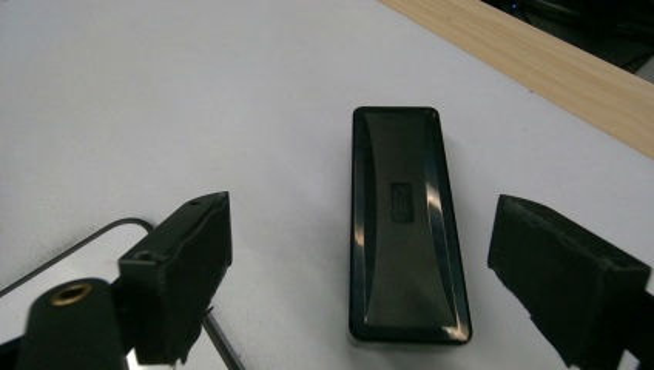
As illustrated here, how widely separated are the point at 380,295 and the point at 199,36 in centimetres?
25.9

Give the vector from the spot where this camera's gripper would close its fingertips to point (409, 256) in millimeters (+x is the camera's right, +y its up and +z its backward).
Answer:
(28, -25, -36)

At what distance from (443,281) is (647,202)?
14.0 cm

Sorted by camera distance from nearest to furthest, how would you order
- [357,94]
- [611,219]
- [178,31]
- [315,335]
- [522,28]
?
[315,335] → [611,219] → [357,94] → [522,28] → [178,31]

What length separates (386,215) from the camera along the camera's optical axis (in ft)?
0.521

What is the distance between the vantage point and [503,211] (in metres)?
0.092

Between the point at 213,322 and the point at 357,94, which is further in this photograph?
the point at 357,94

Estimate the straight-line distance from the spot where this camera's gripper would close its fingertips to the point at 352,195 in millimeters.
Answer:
54

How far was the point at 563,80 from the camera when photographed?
234 mm

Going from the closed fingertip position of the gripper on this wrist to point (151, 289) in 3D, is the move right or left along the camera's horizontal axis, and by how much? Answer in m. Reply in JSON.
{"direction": "left", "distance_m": 0.041}

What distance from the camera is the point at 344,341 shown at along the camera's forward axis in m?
0.157

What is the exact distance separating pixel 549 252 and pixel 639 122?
210 mm

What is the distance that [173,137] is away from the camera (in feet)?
0.742

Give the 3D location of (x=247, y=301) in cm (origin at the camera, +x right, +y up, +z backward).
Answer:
(-4.0, -5.9, -16.8)

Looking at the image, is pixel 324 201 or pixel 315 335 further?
pixel 324 201

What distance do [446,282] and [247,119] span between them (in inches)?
6.42

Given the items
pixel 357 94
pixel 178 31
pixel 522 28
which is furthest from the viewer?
pixel 178 31

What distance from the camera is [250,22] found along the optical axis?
289mm

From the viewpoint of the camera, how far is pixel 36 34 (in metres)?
0.297

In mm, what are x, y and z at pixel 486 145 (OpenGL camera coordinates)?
(101, 25, -211)

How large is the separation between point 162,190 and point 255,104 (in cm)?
8.5

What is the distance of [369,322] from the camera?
0.447 ft

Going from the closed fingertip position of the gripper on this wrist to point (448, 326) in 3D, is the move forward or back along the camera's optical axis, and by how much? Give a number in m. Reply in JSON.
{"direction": "forward", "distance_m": 0.022}

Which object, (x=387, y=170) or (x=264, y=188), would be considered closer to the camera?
(x=387, y=170)

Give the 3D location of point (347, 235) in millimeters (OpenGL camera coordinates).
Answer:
(12, -28, -185)

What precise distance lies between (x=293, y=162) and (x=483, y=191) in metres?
0.114

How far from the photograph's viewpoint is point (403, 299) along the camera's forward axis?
0.458 ft
